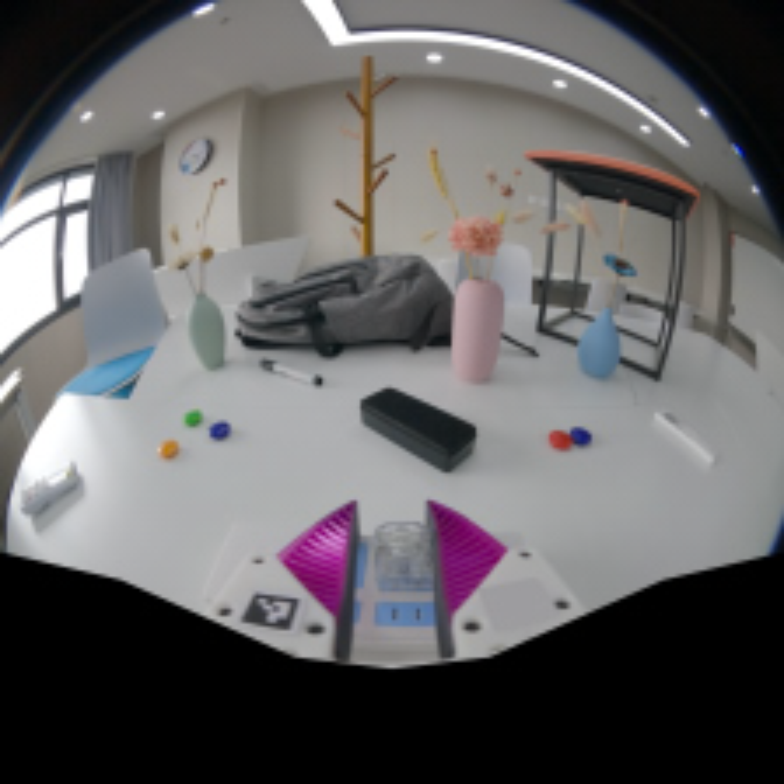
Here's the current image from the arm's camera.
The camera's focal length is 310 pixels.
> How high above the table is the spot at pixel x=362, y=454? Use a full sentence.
Measured up from the table, the spot at pixel x=362, y=454 is at 0 mm.
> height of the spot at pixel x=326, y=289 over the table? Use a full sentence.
Measured up from the table, the spot at pixel x=326, y=289 is at 117 mm.
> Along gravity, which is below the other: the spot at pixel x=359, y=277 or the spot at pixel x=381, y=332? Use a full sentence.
The one that's lower is the spot at pixel x=381, y=332.
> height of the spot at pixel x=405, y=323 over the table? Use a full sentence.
The spot at pixel x=405, y=323 is 55 mm above the table.
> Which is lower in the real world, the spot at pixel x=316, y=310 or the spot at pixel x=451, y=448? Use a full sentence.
Of the spot at pixel x=316, y=310 and the spot at pixel x=451, y=448, the spot at pixel x=451, y=448 is lower.
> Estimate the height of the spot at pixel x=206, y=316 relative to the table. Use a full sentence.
Relative to the table, the height of the spot at pixel x=206, y=316 is 105 mm.
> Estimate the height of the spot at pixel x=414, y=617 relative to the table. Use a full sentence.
Relative to the table, the height of the spot at pixel x=414, y=617 is 31 mm.
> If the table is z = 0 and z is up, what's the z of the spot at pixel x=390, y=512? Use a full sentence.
Measured up from the table, the spot at pixel x=390, y=512 is at 0 mm.
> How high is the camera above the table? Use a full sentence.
The camera is 212 mm above the table.
